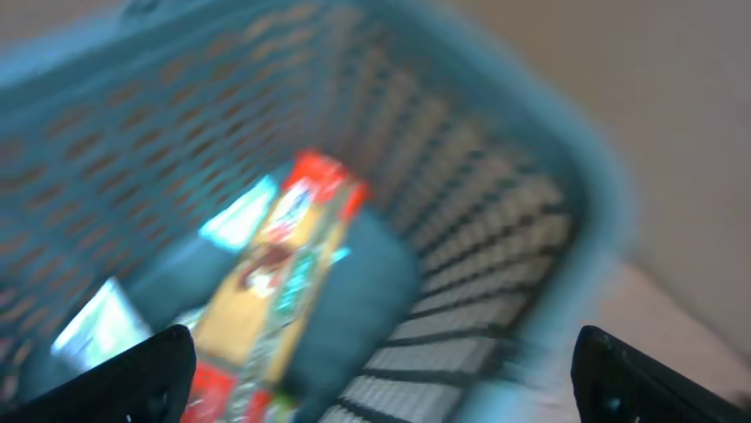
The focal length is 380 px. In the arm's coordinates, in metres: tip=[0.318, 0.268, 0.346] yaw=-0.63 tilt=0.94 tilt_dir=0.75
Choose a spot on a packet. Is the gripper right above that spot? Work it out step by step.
Packet: at (282, 283)
Where the gripper would land: (293, 388)
Error right in the image: about -0.023 m
Error up in the image: about 0.096 m
Image right, in the arm's axes = (cos(yaw), sin(yaw)) = (cos(-0.63), sin(-0.63)) = (0.808, -0.589)
Image up, in the arm's axes = (-sin(yaw), cos(yaw)) = (0.589, 0.808)
Move = error right * image right + error up * image up = -0.023 * (0.808, -0.589) + 0.096 * (0.589, 0.808) = (0.038, 0.091) m
Target = tip + move = (0.318, 0.268) + (0.038, 0.091) = (0.356, 0.359) m
Length of the move = sqrt(0.038^2 + 0.091^2) = 0.099 m
Lined up (within 0.02 m)? 0.099 >= 0.02, so no
